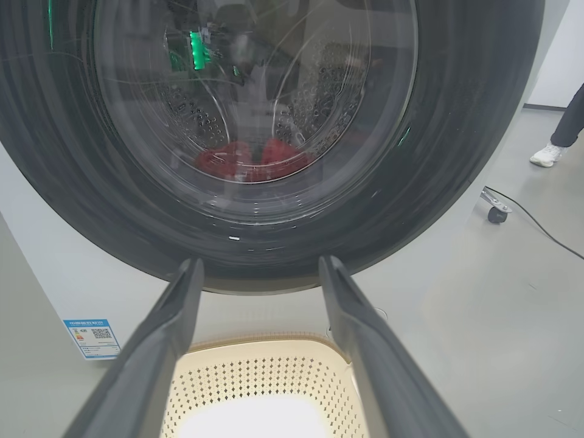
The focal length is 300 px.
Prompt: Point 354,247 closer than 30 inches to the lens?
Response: yes

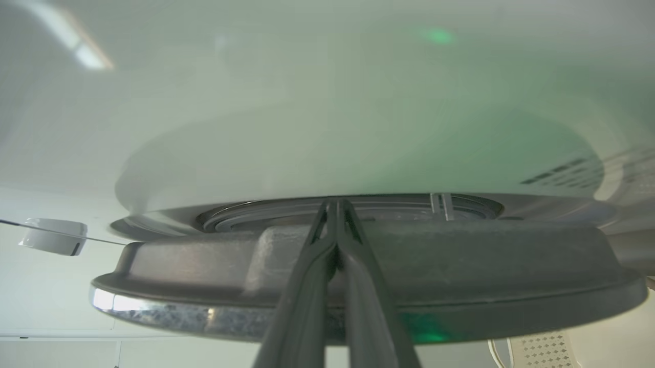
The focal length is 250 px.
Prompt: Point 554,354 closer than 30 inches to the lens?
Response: yes

